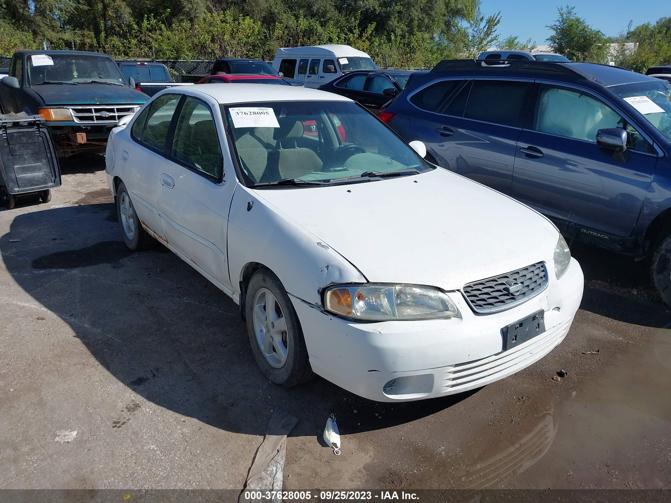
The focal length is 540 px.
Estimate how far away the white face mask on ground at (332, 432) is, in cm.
289.6
